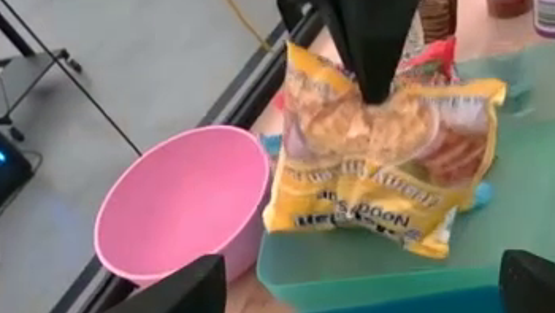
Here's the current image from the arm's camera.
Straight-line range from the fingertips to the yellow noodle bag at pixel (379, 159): 17 cm.
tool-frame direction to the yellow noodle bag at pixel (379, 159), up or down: Down.
